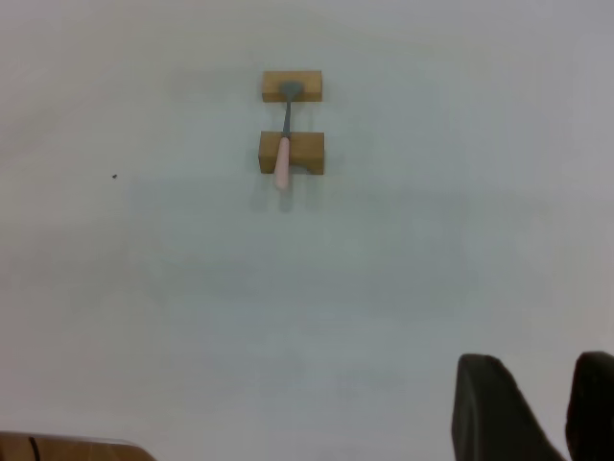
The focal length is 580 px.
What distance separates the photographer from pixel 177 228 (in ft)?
1.750

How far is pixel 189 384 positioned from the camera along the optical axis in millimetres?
466

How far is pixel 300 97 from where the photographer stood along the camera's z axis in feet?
1.959

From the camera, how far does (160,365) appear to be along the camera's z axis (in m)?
0.474

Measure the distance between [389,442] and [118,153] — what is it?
0.366 meters

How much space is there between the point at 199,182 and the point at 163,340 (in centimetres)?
15.5

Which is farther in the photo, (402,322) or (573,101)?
(573,101)

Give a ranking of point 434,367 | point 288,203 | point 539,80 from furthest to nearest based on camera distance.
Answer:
point 539,80 > point 288,203 > point 434,367

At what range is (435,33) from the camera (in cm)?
63.9

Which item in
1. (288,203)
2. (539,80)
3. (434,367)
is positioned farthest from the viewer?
(539,80)

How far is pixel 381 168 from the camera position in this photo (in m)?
0.559

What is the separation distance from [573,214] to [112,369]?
1.379 feet

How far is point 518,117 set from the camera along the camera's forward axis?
1.912 feet

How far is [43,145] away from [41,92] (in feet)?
0.228

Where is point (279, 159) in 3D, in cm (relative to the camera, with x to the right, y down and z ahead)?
(-2.0, -6.8, 52.5)

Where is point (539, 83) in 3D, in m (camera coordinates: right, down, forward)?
(0.243, -0.156, 0.603)

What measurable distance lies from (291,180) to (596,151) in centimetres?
29.2

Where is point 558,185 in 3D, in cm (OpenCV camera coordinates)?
(23.7, -4.6, 54.4)

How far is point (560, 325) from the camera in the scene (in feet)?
1.581

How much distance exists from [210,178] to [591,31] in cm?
44.0

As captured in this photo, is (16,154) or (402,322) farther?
(16,154)

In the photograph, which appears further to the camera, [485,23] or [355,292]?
[485,23]

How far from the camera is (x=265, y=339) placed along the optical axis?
0.482m
